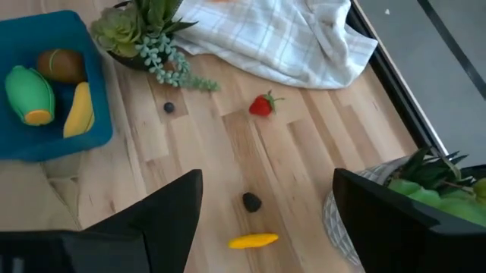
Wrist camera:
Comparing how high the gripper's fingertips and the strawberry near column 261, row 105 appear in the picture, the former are lower.
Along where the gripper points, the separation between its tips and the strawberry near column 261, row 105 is 26.2 cm.
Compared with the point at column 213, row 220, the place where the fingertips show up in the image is higher.
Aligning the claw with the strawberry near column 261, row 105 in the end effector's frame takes 0.8 cm right and 2.8 cm down.
